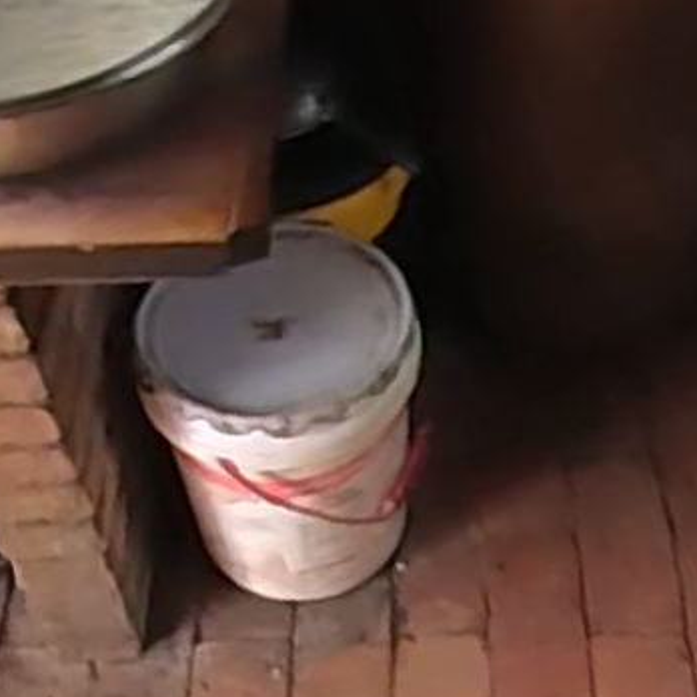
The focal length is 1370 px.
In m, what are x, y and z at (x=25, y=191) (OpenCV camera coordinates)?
(-0.235, -0.114, 1.002)

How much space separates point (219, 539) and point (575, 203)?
52.5cm

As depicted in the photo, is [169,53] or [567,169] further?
[567,169]

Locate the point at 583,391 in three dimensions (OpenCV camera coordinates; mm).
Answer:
(282, 52, 1628)

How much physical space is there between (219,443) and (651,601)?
520mm

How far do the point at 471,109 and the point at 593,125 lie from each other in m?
0.125

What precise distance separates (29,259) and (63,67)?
0.148 m

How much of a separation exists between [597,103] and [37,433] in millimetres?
632

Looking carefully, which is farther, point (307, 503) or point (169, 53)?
point (307, 503)

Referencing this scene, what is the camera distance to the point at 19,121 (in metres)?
0.927

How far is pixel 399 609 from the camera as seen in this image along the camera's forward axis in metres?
1.502

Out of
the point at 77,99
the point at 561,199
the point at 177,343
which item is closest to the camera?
the point at 77,99

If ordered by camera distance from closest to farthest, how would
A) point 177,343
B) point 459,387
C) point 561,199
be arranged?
point 177,343 → point 561,199 → point 459,387

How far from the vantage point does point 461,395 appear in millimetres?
1592

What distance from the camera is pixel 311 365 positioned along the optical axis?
51.26 inches

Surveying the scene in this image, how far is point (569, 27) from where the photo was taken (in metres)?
1.325

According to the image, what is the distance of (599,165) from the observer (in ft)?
4.610

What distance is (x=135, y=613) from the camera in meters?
1.453

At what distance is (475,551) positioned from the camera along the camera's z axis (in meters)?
1.519

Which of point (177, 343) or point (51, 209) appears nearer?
point (51, 209)

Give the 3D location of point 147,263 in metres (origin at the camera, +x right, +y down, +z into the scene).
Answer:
(-0.145, -0.061, 0.996)

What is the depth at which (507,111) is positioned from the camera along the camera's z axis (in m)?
1.389

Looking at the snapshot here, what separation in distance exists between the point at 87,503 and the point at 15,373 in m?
0.187
